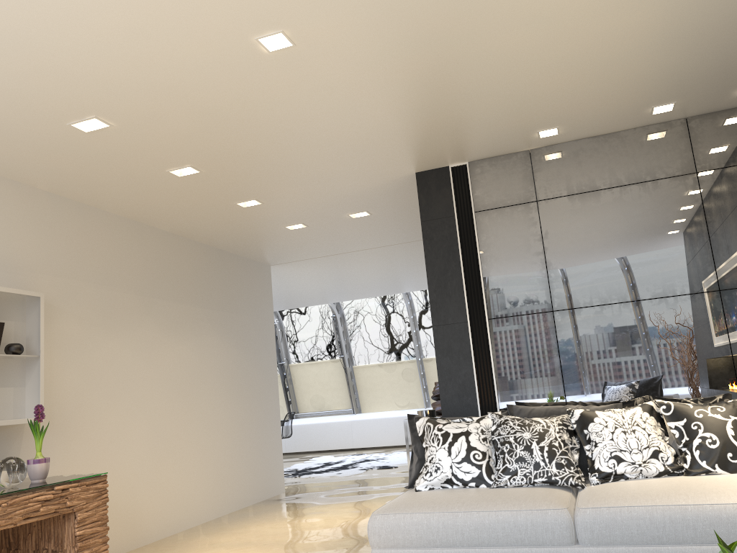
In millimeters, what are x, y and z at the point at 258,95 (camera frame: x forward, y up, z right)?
(3808, 1080, -655)

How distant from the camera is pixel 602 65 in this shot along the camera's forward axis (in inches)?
151

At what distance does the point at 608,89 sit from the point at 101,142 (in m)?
3.36

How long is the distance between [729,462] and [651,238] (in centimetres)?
169

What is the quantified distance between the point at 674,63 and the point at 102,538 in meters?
4.62

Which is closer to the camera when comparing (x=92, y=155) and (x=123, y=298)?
(x=92, y=155)

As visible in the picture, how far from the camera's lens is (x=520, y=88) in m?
4.04

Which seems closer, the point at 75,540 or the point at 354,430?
the point at 75,540

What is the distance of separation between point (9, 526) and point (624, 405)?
13.1 ft

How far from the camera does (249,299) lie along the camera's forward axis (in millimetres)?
7844

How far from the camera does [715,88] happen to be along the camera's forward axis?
429 centimetres

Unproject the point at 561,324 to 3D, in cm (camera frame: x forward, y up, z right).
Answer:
(483, -36, 146)

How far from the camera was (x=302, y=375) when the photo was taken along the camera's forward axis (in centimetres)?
1399

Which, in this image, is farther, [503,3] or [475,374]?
[475,374]

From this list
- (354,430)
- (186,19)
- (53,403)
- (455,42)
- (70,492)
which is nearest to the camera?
(186,19)

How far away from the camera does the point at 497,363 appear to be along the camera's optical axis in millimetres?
4949

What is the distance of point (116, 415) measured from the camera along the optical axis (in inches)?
213

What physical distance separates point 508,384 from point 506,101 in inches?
82.9

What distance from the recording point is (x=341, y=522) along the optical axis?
572cm

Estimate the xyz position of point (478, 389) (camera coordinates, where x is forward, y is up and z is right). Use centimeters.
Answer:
(497, -88, 86)

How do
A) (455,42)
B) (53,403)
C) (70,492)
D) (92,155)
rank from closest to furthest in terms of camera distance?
(455,42), (70,492), (92,155), (53,403)

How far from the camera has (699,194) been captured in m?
4.64

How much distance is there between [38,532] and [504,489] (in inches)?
114
